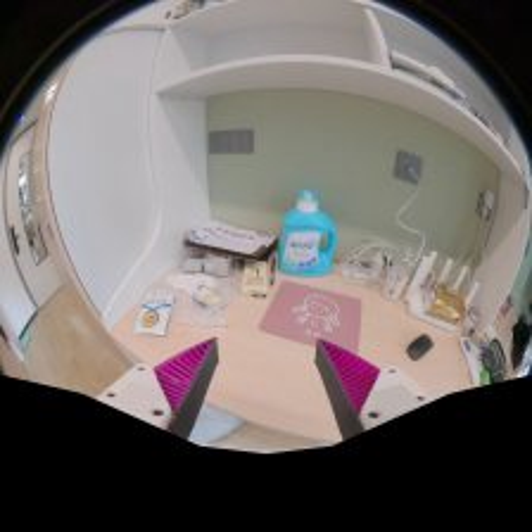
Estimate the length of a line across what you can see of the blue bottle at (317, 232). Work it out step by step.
Actual size: about 16.5 cm
Edges: (283, 232), (336, 232)
Apparent size = 336 - 283 = 53 px
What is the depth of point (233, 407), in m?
0.339
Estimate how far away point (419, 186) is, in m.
0.483
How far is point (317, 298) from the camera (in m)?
0.603
